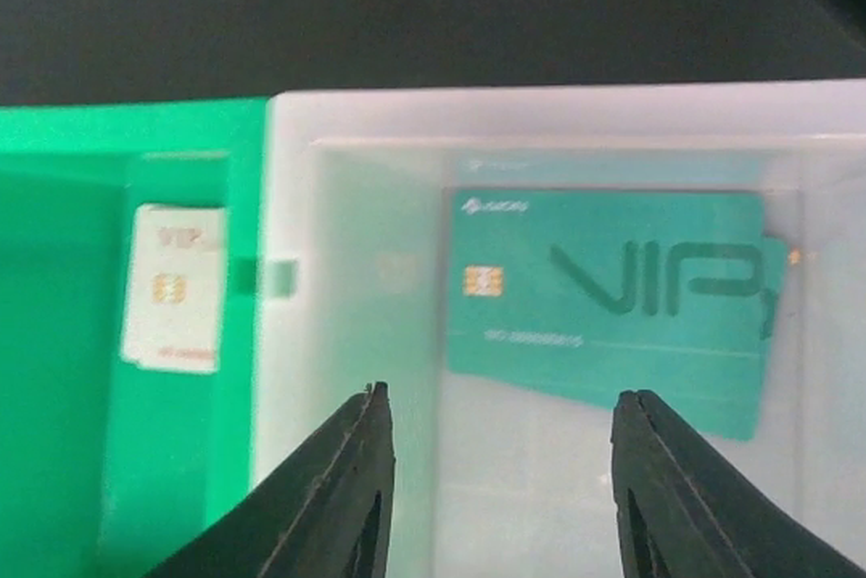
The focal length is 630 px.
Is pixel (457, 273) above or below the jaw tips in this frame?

Above

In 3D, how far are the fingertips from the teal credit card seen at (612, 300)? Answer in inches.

Around 3.3 in

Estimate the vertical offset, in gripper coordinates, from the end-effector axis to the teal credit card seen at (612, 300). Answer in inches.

Down: 1.1 in

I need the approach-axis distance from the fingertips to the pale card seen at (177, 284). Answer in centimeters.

Around 10.5 cm

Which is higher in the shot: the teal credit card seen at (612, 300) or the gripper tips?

The teal credit card seen at (612, 300)

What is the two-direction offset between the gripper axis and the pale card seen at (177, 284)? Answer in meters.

Left: 0.108 m and down: 0.045 m

